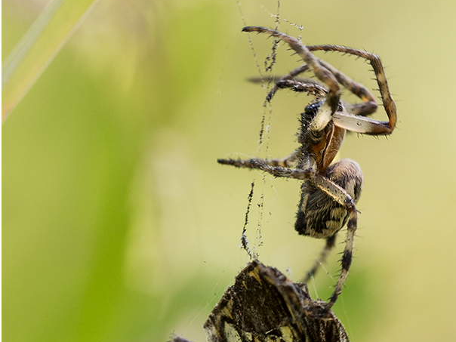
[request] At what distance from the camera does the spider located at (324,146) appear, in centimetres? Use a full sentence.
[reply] The spider located at (324,146) appears at a camera distance of 5.6cm.
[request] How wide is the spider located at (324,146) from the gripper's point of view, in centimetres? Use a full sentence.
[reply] The real-world width of the spider located at (324,146) is close to 1.4cm.
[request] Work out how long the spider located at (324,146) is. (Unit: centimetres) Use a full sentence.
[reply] The overall length of the spider located at (324,146) works out to 2.1cm.
